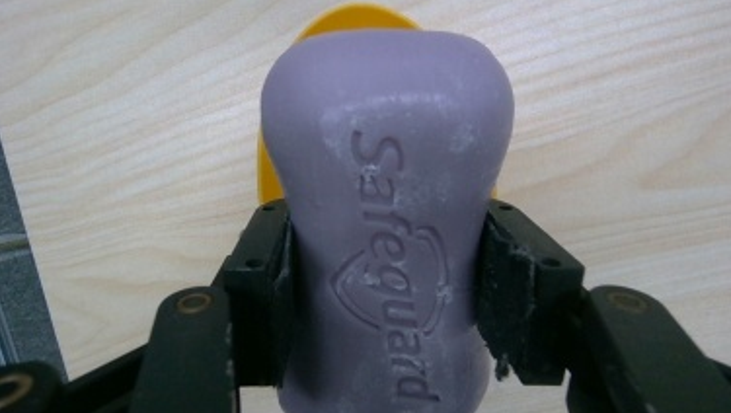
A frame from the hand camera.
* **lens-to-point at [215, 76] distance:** 7.6 inches.
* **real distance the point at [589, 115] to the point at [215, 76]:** 6.7 inches.
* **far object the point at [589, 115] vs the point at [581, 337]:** The point at [589, 115].
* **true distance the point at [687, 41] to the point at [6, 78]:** 12.3 inches.
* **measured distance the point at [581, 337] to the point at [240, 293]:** 2.2 inches.
